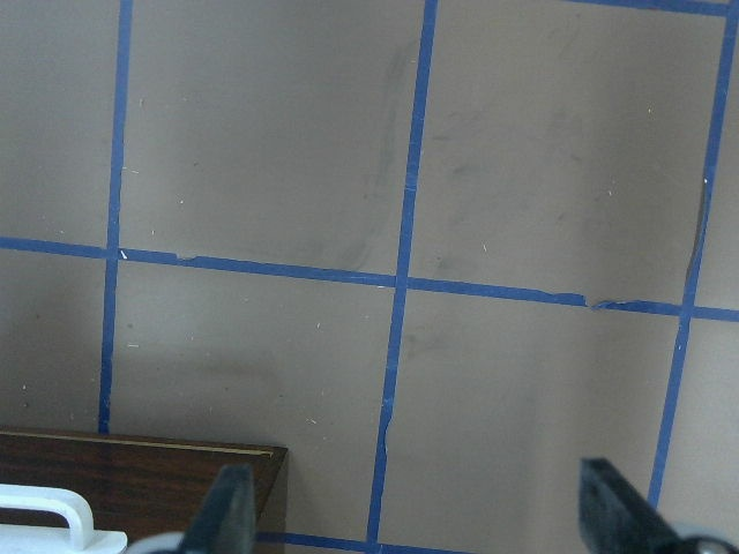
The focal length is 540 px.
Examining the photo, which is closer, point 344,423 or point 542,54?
point 542,54

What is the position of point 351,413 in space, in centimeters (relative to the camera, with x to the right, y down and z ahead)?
(-1.7, 11.6, 46.3)

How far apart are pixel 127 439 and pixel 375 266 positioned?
26.1 centimetres

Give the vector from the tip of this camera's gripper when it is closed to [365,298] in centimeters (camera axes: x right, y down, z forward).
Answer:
(-1.7, -4.2, 29.0)

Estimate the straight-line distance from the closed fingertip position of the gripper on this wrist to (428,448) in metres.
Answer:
0.319

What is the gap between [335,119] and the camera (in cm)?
43.4

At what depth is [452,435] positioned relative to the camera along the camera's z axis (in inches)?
18.21

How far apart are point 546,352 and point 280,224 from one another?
0.248m

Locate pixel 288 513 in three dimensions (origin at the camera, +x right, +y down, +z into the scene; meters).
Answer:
(-0.073, 0.207, 0.474)

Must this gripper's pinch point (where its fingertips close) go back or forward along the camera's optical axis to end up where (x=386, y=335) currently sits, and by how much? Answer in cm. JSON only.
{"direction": "forward", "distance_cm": 29.4}

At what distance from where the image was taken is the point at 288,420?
46.5 cm

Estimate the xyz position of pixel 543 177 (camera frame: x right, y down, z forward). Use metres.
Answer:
(0.140, -0.083, 0.436)

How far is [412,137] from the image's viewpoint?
43.5 centimetres

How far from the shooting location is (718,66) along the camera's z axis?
42.2 centimetres

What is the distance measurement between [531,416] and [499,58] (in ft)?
0.975

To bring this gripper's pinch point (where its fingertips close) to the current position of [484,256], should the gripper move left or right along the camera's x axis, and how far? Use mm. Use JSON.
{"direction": "right", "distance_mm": 82}

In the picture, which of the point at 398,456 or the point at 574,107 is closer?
the point at 574,107

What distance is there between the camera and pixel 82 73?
0.435 metres

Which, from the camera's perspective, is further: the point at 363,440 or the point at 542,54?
the point at 363,440

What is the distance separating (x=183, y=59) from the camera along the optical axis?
0.432m

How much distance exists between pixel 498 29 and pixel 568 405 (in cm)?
31.5

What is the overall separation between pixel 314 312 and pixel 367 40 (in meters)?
0.224

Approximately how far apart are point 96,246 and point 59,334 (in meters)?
0.084

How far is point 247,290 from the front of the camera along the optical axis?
0.452 m

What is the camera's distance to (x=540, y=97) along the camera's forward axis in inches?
16.87
